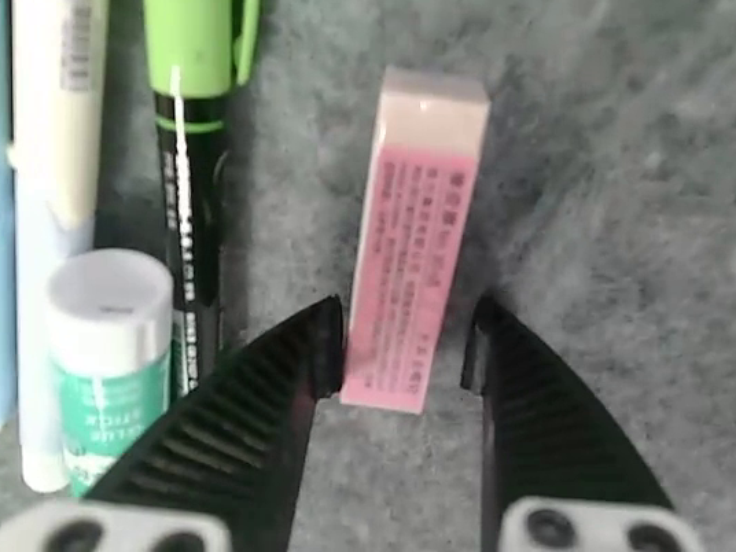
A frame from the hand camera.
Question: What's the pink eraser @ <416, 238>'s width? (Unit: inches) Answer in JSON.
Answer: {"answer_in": 0.6}

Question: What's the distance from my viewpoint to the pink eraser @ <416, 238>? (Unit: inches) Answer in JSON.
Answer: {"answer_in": 3.8}

